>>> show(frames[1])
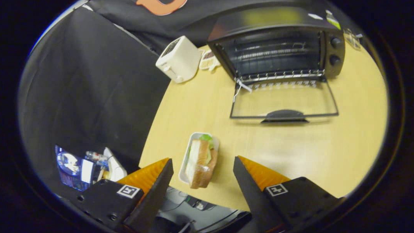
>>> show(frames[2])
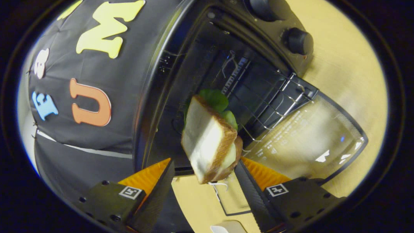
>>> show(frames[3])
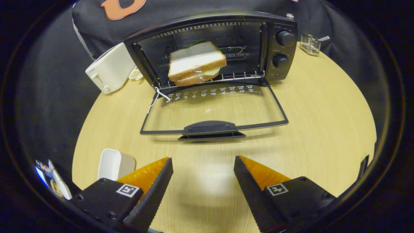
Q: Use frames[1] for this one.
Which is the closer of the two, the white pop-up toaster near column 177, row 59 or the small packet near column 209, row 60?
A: the white pop-up toaster
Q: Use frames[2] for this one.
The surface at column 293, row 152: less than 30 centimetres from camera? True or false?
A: true
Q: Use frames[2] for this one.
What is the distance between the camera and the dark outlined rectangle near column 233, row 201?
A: approximately 23.0 centimetres
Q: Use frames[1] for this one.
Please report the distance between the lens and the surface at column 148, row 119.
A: approximately 101.0 centimetres
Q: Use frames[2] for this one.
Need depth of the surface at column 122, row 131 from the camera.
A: approximately 63.4 centimetres
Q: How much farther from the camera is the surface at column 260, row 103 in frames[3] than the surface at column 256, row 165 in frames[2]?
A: 13.6 centimetres
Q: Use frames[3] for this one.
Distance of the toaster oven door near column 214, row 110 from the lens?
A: approximately 26.8 centimetres
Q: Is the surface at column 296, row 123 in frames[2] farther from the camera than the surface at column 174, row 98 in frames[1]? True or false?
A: false
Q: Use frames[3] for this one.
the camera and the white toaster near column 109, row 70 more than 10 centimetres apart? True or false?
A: true
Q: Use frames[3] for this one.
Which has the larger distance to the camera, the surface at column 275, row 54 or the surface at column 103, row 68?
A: the surface at column 103, row 68
